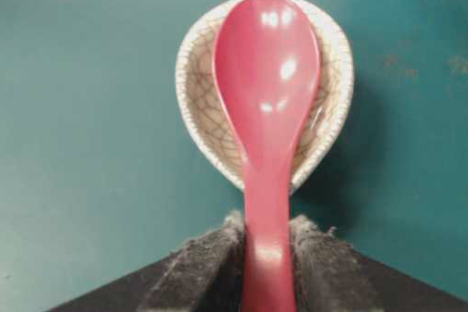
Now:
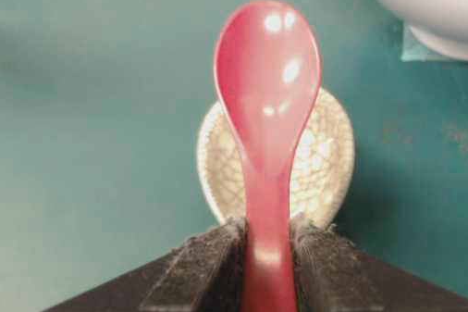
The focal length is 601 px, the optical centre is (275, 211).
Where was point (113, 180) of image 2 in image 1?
[80, 113]
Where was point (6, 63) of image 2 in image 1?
out of view
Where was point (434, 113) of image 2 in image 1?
[439, 44]
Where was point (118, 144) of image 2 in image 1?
[87, 75]
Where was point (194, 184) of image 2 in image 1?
[171, 117]
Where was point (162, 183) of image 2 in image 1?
[135, 116]
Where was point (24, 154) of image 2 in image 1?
out of view
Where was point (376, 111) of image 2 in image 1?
[376, 41]
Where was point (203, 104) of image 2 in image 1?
[183, 32]
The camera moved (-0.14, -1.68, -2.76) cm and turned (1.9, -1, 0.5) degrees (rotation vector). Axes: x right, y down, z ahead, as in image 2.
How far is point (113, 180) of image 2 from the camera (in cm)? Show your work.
Same point in image 1: (80, 113)
Lens distortion: small
Without the rotation = (80, 113) rotated by (-1.9, 1, -0.5) degrees = (92, 135)
Disparity in y = 135 - 180 = -45 px
Pixels from centre = 135 - 211 = -76 px
Depth = (focal length * move down - pixels from centre * move ahead) / disparity = (601 * (-1.68) - (-76) * (-2.76)) / (-45) = (-1009.68 - 209.76) / (-45) = -1219.44 / (-45) = 27.1 cm
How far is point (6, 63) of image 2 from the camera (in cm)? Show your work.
Same point in image 1: out of view, so can't triangulate
Estimated depth: about 32.4 cm
